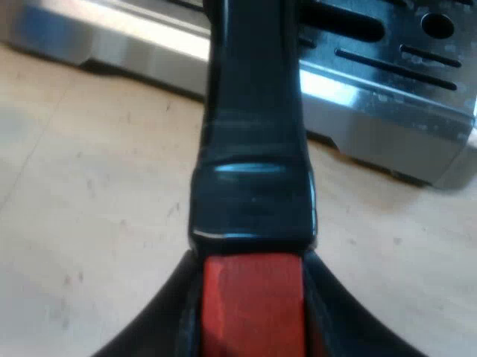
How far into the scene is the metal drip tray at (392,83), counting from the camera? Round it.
Approximately 25 cm.

